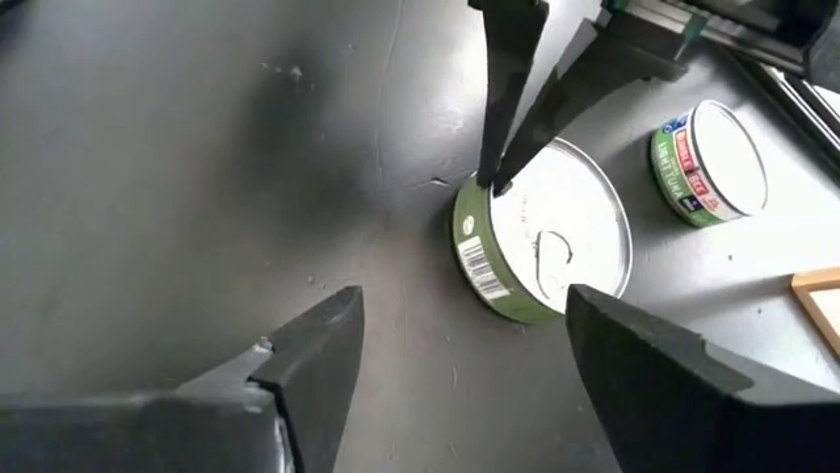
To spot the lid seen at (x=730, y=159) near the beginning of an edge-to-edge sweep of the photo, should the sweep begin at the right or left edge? Right.
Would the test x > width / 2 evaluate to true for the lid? Yes.
